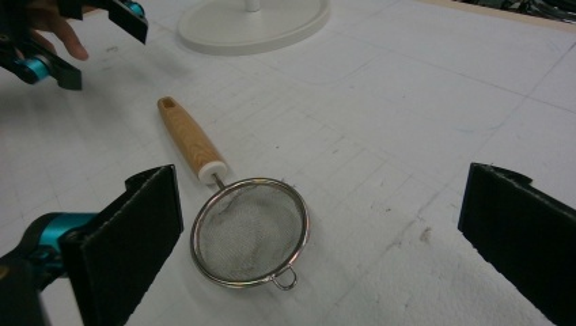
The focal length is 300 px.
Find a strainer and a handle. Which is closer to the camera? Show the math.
Strainer: at (250, 227), depth ≈ 18.4 cm
Handle: at (199, 151), depth ≈ 20.5 cm
Compare the depths: 18.4 < 20.5
Closer: strainer
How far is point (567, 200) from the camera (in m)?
0.170
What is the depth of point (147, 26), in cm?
27.2
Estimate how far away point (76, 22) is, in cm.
48.5
